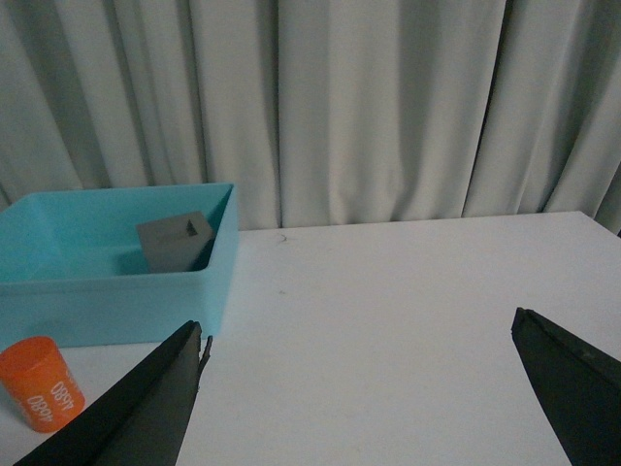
The horizontal and vertical correction to target the orange cylinder at column 35, row 376 is 24 centimeters to the left and 20 centimeters down.
